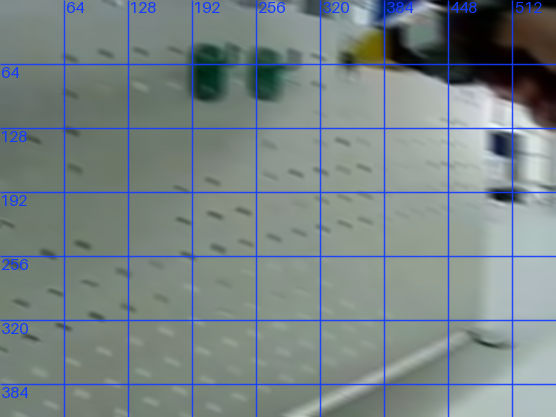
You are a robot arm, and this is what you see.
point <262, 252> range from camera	37.4 cm
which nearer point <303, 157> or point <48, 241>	point <48, 241>
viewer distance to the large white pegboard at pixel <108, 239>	30.5 cm
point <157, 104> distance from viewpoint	31.8 cm
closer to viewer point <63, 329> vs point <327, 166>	point <63, 329>
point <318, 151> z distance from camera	39.7 cm
